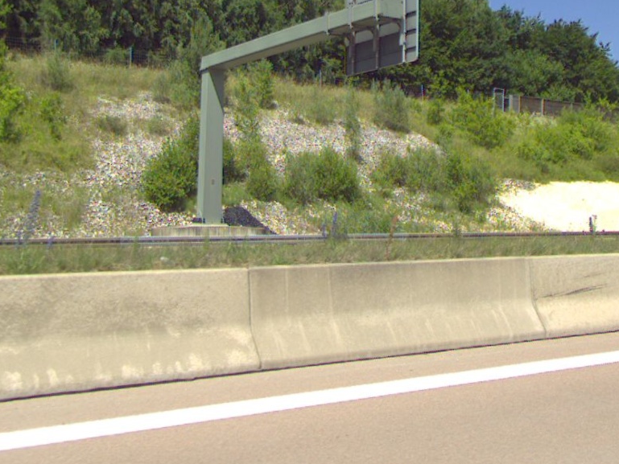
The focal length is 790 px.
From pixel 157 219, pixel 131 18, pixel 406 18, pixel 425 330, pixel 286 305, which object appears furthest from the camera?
pixel 131 18

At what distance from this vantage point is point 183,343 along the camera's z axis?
6332mm

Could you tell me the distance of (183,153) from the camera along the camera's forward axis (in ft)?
114

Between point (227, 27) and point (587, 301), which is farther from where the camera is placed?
point (227, 27)

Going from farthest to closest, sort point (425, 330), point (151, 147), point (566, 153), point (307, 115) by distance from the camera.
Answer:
point (566, 153), point (307, 115), point (151, 147), point (425, 330)

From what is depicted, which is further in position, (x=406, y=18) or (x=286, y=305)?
(x=406, y=18)

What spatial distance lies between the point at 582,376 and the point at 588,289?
9.79 feet

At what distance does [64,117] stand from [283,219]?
11.9 metres

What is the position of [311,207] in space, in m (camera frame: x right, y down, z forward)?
(0.03, -1.12, 36.86)

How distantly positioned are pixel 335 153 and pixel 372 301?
105ft

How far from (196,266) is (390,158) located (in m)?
37.9

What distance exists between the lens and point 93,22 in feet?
205

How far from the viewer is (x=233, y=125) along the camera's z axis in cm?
4478

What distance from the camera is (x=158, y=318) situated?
6.29 meters

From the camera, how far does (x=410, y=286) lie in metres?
7.81

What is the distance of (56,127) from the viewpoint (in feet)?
117

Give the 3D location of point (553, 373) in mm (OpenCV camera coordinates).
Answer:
(1949, 1088, 6636)

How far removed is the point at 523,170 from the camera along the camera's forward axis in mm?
51277

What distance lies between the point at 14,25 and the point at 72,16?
42.6 ft

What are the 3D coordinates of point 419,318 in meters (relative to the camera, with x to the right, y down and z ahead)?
(1.04, 0.79, 7.76)

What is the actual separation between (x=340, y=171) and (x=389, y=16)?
53.9 feet

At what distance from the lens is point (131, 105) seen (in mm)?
43178

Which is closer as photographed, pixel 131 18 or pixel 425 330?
pixel 425 330
